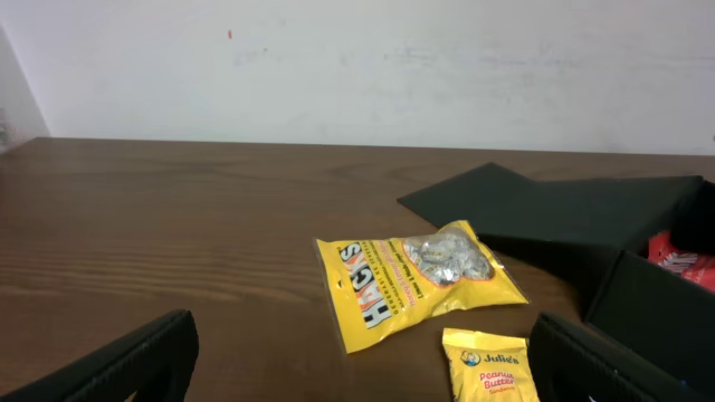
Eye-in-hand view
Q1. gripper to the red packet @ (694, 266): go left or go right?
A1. right

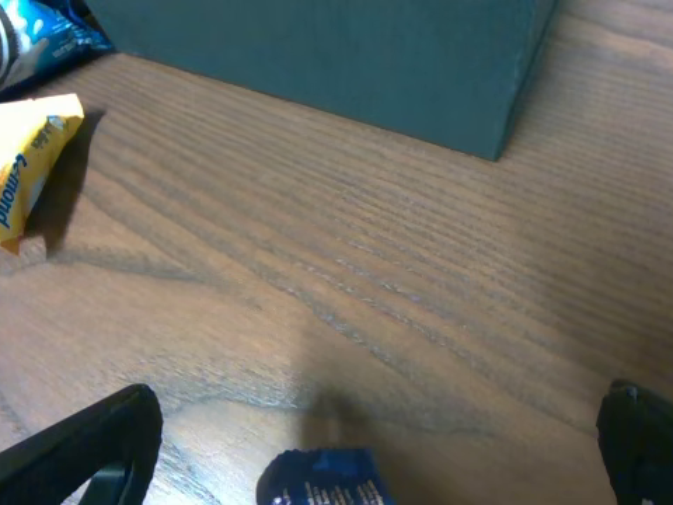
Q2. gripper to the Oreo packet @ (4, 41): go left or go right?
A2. left

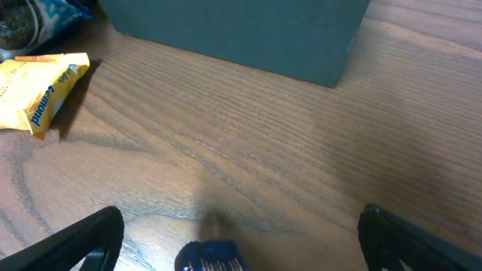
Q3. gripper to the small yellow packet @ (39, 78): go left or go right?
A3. left

